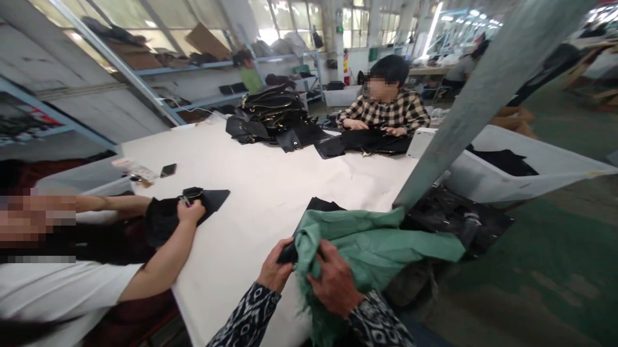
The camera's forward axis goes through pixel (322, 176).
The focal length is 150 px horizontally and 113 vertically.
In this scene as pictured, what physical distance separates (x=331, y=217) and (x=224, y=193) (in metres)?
0.638

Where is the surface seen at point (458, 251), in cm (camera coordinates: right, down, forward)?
(35.7, 26.1, 39.4)

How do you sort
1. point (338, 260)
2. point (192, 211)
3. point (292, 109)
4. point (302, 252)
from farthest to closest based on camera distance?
point (292, 109) → point (192, 211) → point (338, 260) → point (302, 252)

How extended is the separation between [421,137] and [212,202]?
0.853 m

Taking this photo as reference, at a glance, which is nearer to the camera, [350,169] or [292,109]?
[350,169]

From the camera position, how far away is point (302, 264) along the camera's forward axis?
0.787 ft

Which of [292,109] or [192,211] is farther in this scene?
[292,109]

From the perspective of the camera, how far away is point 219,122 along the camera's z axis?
1757mm

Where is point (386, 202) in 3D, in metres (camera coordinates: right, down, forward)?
(0.245, 0.134, 0.573)

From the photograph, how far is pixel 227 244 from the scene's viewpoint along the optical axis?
56.4 centimetres

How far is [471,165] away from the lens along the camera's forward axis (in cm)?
84.3

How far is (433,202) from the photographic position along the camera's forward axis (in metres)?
0.693

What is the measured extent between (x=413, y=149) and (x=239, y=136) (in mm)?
1310

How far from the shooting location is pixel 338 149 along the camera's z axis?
3.007 feet

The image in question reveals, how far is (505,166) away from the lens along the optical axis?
1098 mm

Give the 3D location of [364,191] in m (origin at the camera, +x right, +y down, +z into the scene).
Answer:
(0.176, 0.082, 0.631)

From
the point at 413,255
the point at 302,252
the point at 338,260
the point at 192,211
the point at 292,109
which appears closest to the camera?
the point at 302,252

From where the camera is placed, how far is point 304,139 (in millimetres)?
1029

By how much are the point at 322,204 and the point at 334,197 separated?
13.3 centimetres

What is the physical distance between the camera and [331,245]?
31.2 centimetres

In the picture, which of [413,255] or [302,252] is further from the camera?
[413,255]

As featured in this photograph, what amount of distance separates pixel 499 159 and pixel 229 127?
207.2cm

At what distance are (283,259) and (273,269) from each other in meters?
0.027
